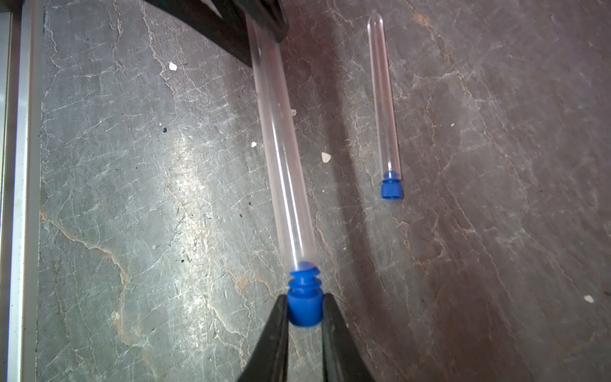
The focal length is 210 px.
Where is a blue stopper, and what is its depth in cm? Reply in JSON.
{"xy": [304, 293], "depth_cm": 8.6}
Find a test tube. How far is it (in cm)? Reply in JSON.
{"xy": [382, 92], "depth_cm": 18.9}
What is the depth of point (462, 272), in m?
0.176
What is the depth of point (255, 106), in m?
0.193
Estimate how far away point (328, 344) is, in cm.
7.5
